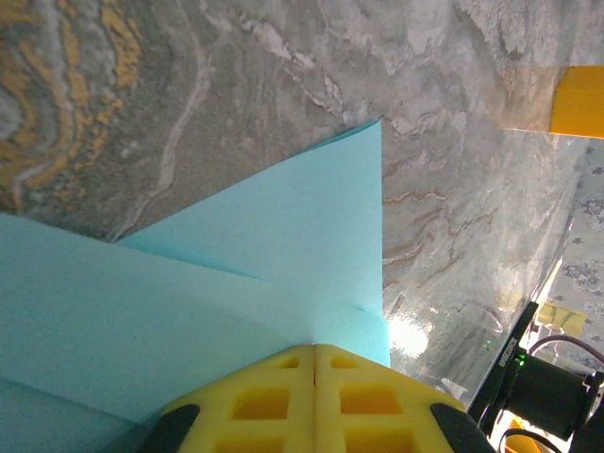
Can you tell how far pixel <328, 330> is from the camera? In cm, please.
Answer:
I'd estimate 9.8 centimeters.
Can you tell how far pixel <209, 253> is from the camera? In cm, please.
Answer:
I'd estimate 6.3 centimeters.
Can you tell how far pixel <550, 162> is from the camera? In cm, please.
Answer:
I'd estimate 28.5 centimeters.
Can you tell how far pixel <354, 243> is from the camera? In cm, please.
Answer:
I'd estimate 9.7 centimeters.
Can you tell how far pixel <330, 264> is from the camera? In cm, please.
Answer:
I'd estimate 9.1 centimeters.
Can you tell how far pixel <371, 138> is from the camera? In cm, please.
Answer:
I'd estimate 8.9 centimeters.
